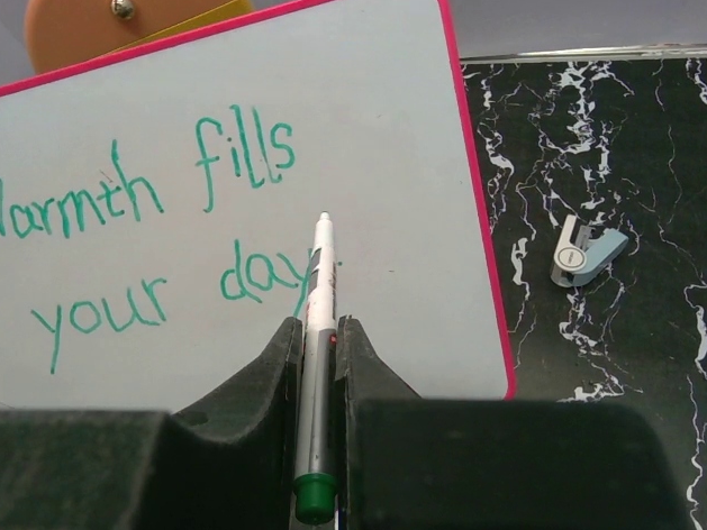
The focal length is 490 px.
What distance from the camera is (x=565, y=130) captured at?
0.53 meters

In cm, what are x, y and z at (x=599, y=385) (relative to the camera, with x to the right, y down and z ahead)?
(18.8, 9.2, 37.0)

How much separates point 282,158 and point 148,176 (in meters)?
0.09

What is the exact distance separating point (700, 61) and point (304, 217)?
0.52 meters

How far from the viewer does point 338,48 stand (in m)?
0.28

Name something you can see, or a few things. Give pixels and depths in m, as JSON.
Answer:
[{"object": "marker", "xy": [318, 293], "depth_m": 0.152}, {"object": "board", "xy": [399, 131], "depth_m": 0.294}]

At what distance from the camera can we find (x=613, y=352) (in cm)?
38.2

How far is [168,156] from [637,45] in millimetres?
564

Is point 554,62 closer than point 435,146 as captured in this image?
No

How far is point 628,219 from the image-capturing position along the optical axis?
0.45 metres

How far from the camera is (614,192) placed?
1.535 ft

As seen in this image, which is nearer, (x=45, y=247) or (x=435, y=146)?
(x=435, y=146)

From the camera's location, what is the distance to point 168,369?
34.6 centimetres

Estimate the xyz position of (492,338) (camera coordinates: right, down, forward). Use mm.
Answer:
(94, 50, 329)

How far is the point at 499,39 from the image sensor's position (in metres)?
0.62

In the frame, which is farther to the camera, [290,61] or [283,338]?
[290,61]

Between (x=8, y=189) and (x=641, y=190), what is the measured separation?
52.2 cm

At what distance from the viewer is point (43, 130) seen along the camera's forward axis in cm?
30.5
